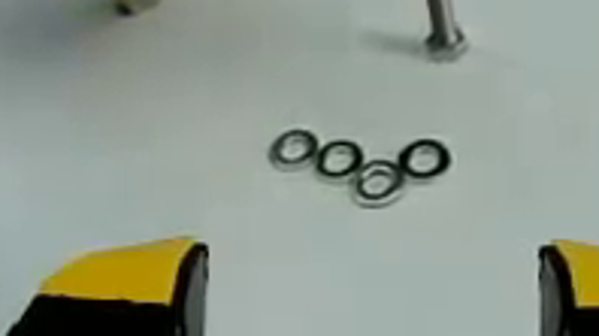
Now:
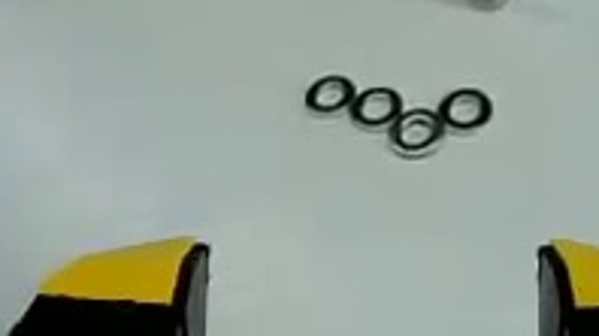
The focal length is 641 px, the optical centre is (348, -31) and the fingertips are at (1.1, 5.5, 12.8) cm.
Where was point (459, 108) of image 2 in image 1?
[418, 158]
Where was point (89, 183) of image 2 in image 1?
[64, 236]
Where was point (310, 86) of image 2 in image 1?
[274, 140]
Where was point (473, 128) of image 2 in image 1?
[432, 177]
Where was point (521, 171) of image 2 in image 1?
[483, 213]
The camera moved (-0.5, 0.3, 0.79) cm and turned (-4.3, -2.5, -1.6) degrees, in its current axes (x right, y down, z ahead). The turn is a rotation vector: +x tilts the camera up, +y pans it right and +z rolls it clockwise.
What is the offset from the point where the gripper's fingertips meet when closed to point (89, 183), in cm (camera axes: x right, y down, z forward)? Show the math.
Same point in image 1: (64, 236)
Lens distortion: too large to triangulate
Estimated depth ≈ 23.1 cm
Right of the camera ≈ -10.4 cm
Down from the camera ≈ 8.6 cm
Offset = (right, down, depth) - fingertips = (-10.4, 8.6, 23.1) - (1.1, 5.5, 12.8) = (-11.5, 3.1, 10.3) cm
Between the fingers? no
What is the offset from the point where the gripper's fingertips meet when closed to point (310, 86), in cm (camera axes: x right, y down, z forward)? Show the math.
Same point in image 1: (274, 140)
Lens distortion: too large to triangulate
Estimated depth ≈ 24.9 cm
Right of the camera = (x - centre x) * depth / focal length = (310 - 348) * 24.9 / 641 = -1.5 cm
Down from the camera = (y - centre y) * depth / focal length = (86 - (-31)) * 24.9 / 641 = 4.5 cm
Offset = (right, down, depth) - fingertips = (-1.5, 4.5, 24.9) - (1.1, 5.5, 12.8) = (-2.6, -1.0, 12.1) cm
Between the fingers? no
